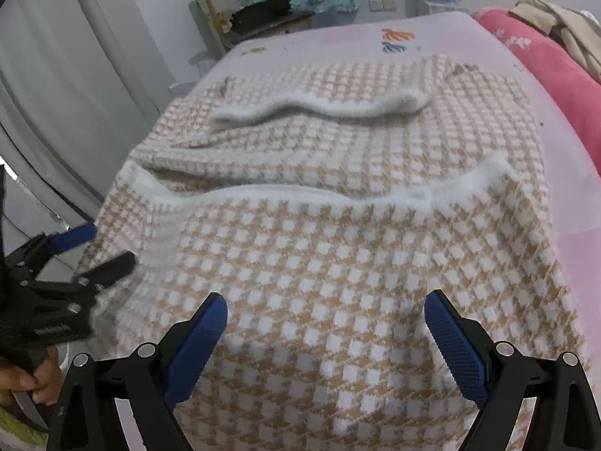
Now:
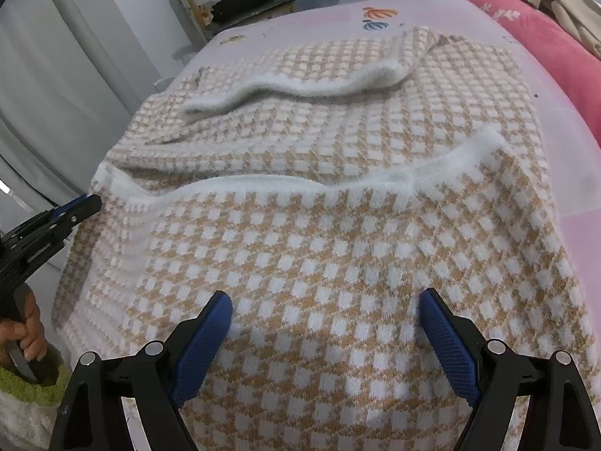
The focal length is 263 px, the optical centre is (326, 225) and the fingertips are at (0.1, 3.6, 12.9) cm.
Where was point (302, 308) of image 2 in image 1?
[329, 307]
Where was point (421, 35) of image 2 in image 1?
[440, 64]
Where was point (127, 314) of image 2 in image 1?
[155, 306]
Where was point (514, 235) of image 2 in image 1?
[515, 249]
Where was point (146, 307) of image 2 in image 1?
[176, 300]
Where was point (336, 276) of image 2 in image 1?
[359, 280]
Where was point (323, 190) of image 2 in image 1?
[350, 203]
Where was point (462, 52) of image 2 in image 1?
[476, 81]
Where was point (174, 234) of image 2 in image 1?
[207, 235]
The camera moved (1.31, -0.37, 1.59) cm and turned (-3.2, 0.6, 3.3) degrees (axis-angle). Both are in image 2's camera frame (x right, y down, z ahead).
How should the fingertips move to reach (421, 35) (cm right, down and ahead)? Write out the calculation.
Same point in image 1: (440, 64)
Lens distortion: large, but it mostly cancels out here
Corrected for the turn = (440, 64) rotated by (3.2, -0.6, -3.3) degrees = (431, 37)
Shift in x = 431 − 421 = 10 px
Pixels from centre = 431 − 326 = 105 px
Depth = (focal length × move right − pixels from centre × move ahead) / shift = (263 × 1.31 − 105 × 1.59) / 10 = (344.53 − 166.95) / 10 = 177.58 / 10 = 17.8 cm
Right of the camera ≈ 8.5 cm
Down from the camera ≈ -16.8 cm
Offset = (right, down, depth) − fingertips = (8.5, -16.8, 17.8) − (0.1, 3.6, 12.9) = (8.4, -20.4, 4.9) cm
Would the fingertips close on that exact spot? no
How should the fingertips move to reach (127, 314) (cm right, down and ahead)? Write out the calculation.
Same point in image 1: (155, 306)
Lens distortion: too large to triangulate
Depth ≈ 11.2 cm
Right of the camera ≈ -11.4 cm
Down from the camera ≈ 5.1 cm
Offset = (right, down, depth) − fingertips = (-11.4, 5.1, 11.2) − (0.1, 3.6, 12.9) = (-11.5, 1.5, -1.7) cm
Would the fingertips close on that exact spot? no
